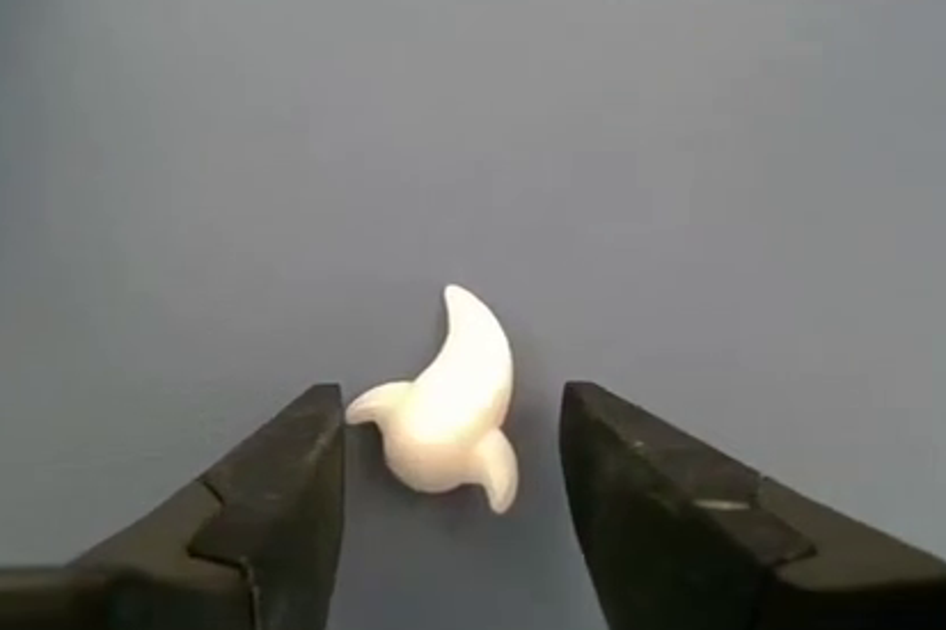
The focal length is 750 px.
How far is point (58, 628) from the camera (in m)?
0.035
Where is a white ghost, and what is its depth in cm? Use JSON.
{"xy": [436, 413], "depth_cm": 10.1}
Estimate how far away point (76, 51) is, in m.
0.121
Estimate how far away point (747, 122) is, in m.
0.129
